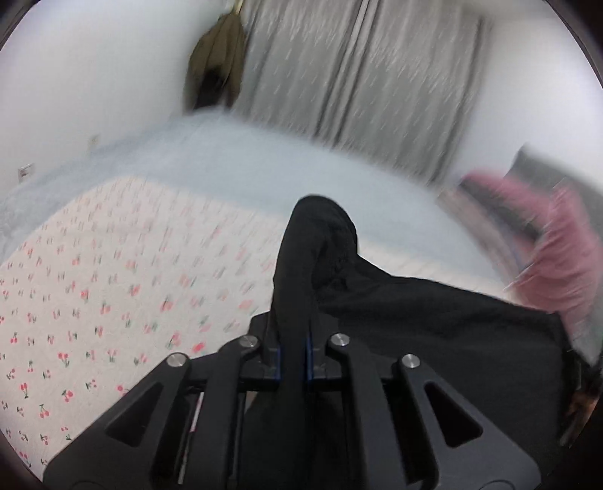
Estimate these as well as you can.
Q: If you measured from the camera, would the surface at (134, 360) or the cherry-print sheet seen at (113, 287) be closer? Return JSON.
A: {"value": "surface at (134, 360)"}
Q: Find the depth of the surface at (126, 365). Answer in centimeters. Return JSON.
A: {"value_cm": 14.6}
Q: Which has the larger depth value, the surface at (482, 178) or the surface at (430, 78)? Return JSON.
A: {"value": "surface at (430, 78)"}
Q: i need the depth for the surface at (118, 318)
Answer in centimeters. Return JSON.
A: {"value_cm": 17.7}
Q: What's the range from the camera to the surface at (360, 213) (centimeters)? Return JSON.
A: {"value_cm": 57.0}
